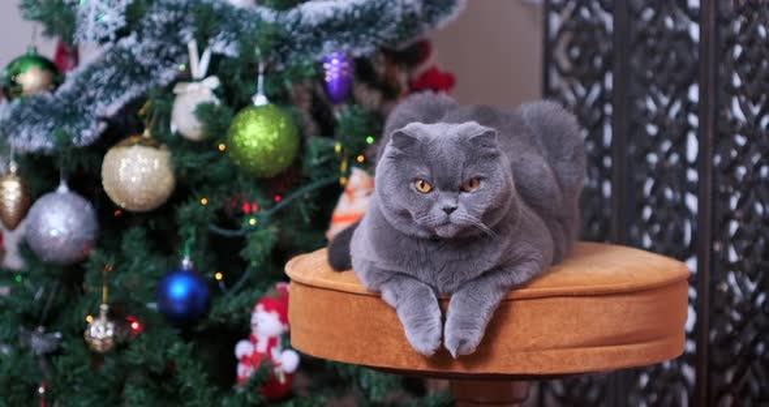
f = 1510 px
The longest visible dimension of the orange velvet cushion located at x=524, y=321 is 1 foot.
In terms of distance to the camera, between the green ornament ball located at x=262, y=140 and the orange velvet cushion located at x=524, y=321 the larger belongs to the green ornament ball.
